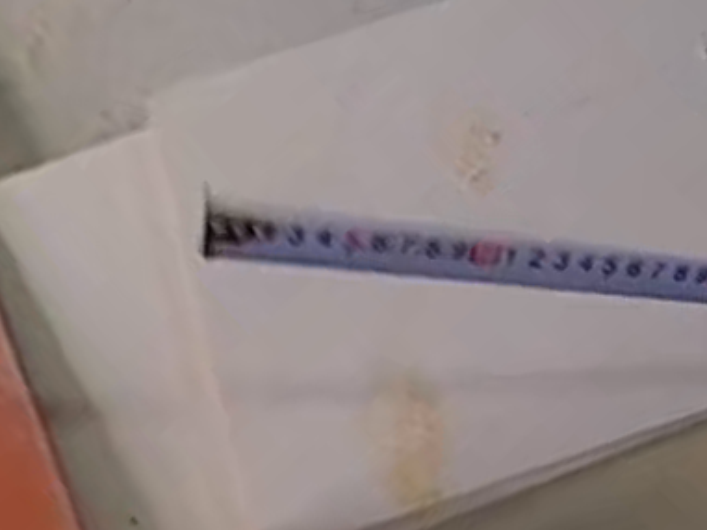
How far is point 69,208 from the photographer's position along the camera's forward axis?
0.690 meters

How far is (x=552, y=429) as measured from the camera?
0.613 m

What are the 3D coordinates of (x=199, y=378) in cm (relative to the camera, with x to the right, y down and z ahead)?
(-7.6, 5.8, 66.7)

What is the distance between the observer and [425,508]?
61.0 cm

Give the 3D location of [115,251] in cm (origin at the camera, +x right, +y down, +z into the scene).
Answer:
(-12.2, -0.9, 68.4)

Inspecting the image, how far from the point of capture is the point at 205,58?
2.380 feet

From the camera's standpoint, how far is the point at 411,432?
616mm

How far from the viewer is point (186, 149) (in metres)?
0.682

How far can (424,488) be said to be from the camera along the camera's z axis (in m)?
0.613

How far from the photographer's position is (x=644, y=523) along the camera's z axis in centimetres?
61.4

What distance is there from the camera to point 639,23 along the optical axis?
616 mm

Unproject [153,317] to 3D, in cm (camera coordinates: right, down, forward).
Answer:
(-10.2, 2.6, 67.6)
